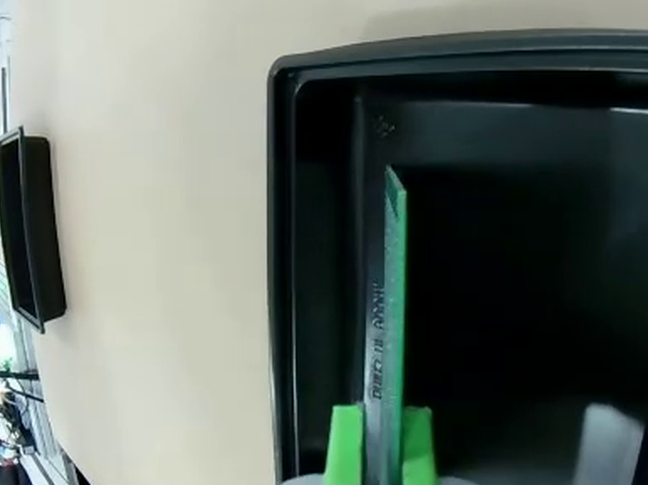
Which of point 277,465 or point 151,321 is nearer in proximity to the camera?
point 277,465

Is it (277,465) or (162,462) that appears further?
(162,462)

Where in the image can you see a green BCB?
(385, 316)

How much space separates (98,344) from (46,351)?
21.8 centimetres

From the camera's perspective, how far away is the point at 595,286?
14.6 cm

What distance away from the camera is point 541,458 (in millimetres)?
164

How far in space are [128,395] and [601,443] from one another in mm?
369

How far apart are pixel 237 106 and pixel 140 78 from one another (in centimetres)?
11.3

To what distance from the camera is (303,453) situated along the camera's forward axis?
0.698 feet

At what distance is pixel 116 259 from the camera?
0.406m

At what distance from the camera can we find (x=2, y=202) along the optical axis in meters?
0.584

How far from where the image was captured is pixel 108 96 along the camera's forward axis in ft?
1.252

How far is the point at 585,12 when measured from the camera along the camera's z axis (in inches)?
5.39

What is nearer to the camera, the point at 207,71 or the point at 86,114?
the point at 207,71

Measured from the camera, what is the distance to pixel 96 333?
18.41 inches

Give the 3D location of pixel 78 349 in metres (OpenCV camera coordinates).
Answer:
(-0.232, 0.097, 0.526)

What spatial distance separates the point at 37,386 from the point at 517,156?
172.1 cm

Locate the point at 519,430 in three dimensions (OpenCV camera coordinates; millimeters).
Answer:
(59, 57, 169)
